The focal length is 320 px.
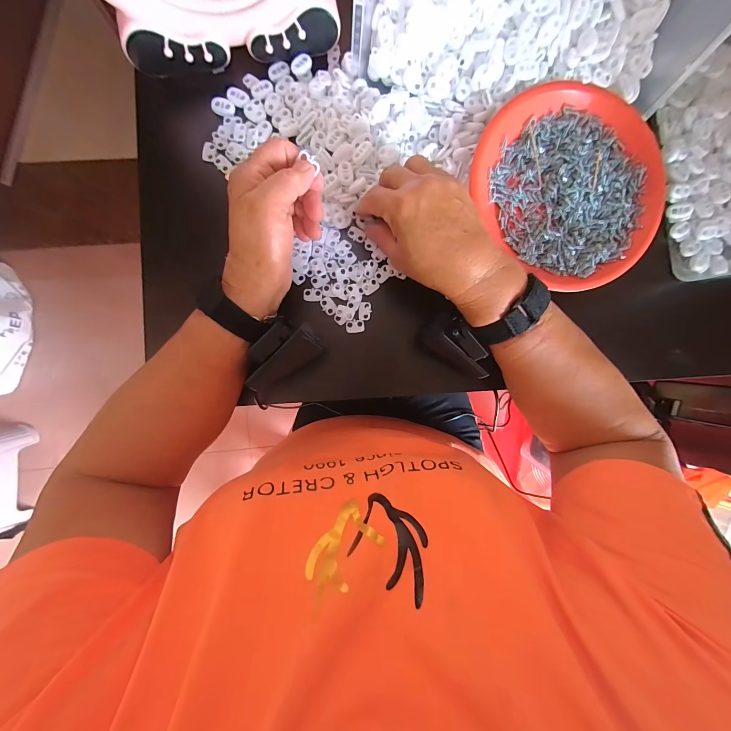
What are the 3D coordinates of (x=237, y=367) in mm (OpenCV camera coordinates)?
(-108, 1, 268)

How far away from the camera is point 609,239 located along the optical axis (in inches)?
12.69

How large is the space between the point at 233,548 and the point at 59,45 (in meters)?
1.72

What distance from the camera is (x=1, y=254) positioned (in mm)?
1043

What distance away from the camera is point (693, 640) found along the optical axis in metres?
0.14

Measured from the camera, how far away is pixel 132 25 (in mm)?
271

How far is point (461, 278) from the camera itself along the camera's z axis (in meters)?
0.25

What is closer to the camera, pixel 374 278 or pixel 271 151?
pixel 271 151

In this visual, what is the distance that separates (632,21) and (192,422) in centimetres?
54.2

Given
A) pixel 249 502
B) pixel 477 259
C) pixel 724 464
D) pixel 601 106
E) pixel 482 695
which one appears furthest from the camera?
pixel 724 464

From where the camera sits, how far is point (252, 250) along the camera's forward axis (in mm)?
227

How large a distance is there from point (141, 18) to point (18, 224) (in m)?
1.32

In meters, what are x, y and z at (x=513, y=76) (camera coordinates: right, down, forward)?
(0.141, -0.276, 0.301)

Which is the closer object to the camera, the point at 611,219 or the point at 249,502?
the point at 249,502

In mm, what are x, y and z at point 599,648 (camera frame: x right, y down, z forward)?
(107, 129, 144)

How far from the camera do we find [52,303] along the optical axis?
1125 mm

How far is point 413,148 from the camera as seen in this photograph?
1.047 ft

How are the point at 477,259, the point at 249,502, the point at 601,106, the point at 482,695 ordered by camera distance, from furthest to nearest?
1. the point at 601,106
2. the point at 477,259
3. the point at 249,502
4. the point at 482,695

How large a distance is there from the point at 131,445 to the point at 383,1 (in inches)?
17.64

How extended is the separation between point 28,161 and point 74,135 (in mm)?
188

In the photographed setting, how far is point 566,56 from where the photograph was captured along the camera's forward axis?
0.30 meters

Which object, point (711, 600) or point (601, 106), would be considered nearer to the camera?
point (711, 600)

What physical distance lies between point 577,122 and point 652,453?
0.32 metres
